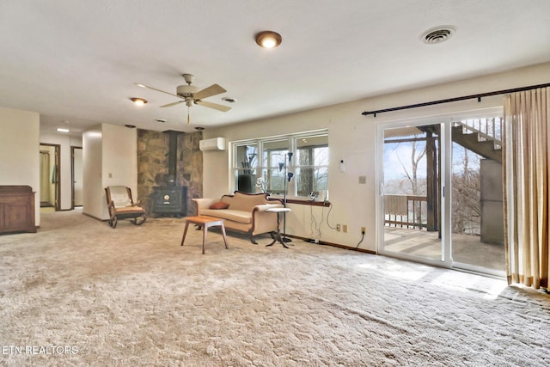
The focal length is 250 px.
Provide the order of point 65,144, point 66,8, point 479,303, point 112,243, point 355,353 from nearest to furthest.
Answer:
1. point 355,353
2. point 66,8
3. point 479,303
4. point 112,243
5. point 65,144

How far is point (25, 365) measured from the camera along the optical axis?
4.83ft

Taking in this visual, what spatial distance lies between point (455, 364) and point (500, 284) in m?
1.83

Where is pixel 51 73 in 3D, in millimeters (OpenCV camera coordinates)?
(-2711, -1337, 3086)

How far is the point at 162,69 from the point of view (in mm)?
2938

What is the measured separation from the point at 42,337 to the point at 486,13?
13.0ft

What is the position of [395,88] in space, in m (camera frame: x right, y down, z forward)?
(1.68, -1.32, 3.54)

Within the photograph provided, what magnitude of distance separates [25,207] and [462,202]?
7391 millimetres

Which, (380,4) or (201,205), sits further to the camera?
(201,205)

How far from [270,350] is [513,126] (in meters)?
3.32

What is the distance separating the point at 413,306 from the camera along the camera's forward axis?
2.23 meters

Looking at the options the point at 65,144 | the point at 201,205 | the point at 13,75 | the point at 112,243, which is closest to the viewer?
the point at 13,75

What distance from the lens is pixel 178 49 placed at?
8.20ft

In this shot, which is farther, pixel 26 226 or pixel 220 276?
pixel 26 226

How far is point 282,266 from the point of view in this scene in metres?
3.23

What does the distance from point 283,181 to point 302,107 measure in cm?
156

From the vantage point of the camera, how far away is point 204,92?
9.75ft

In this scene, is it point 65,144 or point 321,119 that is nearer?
point 321,119

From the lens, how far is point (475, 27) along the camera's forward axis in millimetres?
2080

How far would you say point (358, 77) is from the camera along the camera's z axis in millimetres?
3170

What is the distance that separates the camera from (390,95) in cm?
376

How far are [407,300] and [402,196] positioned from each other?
195 cm

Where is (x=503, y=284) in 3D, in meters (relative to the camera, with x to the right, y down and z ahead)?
(2.47, 1.10, 2.75)
